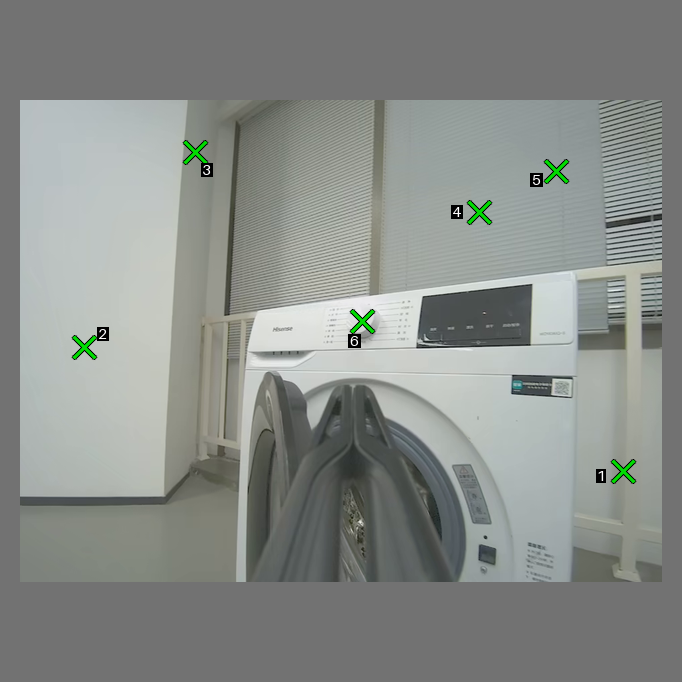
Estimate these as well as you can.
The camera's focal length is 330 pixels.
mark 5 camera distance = 103.0cm
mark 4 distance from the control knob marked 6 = 89.9cm
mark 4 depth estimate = 116.2cm
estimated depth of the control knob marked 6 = 51.9cm
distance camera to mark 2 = 155.1cm
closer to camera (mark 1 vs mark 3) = Mark 1
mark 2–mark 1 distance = 218.3cm
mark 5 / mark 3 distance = 177.9cm
